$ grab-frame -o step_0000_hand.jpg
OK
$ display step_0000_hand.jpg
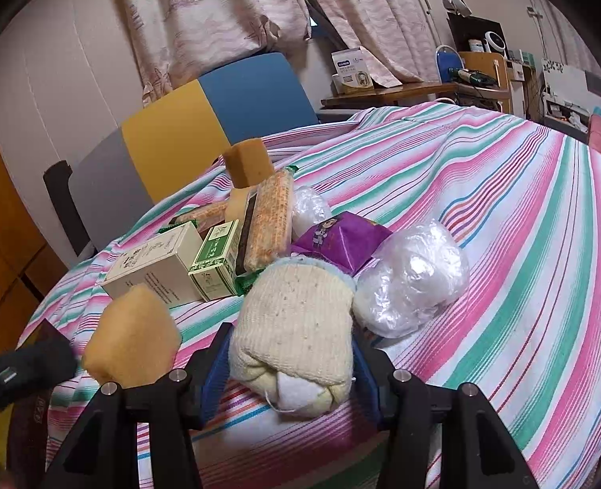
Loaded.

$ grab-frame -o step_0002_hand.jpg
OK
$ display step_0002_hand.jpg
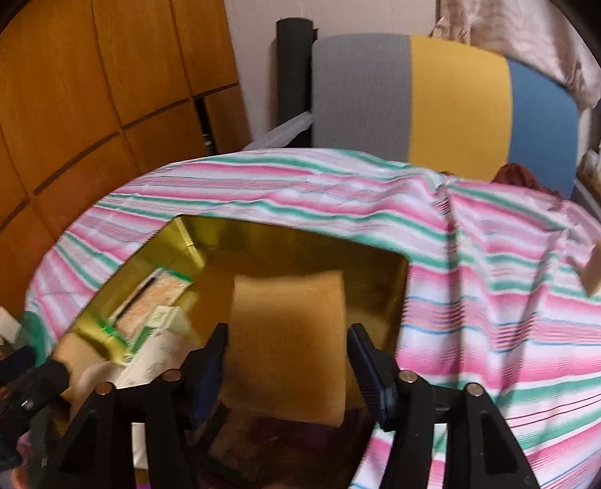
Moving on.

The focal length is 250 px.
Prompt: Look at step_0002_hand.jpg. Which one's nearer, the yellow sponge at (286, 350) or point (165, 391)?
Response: point (165, 391)

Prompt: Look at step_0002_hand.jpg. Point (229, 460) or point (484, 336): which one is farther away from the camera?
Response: point (484, 336)

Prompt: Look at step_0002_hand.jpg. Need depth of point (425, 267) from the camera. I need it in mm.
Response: 227 millimeters

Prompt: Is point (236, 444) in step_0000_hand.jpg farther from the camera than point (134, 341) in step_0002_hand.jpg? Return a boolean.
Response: false

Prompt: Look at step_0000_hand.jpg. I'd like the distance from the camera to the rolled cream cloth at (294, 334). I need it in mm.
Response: 86 millimeters

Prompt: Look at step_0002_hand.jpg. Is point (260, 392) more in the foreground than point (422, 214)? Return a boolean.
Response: true

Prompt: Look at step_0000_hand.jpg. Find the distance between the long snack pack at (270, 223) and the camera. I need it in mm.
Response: 176 millimeters

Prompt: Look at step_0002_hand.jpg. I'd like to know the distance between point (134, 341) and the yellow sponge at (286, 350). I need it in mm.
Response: 158 millimeters

